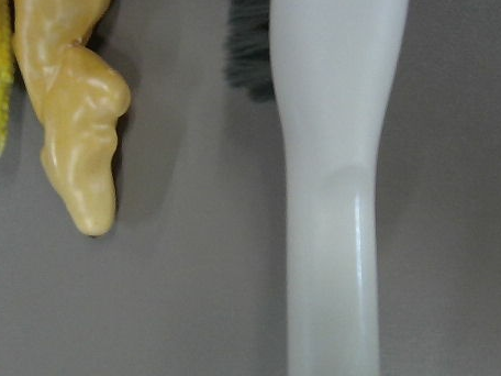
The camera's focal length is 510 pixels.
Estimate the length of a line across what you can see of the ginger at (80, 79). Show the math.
Physical span ~ 4.5 cm
Endpoints: (26, 85), (119, 75)
Span in pixels = sqrt((119 - 26)**2 + (85 - 75)**2) = 94 px
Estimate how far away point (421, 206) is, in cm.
20.9
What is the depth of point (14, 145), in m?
0.261
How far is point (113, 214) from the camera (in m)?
0.245
